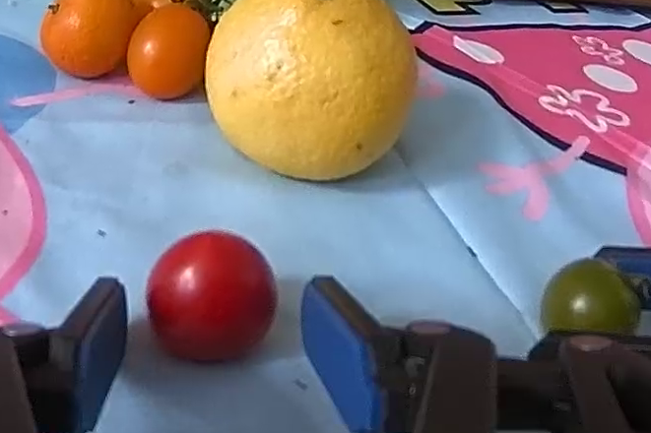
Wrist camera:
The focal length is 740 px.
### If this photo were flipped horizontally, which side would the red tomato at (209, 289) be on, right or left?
Right.

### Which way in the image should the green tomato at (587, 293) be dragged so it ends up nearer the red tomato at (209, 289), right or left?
Left.

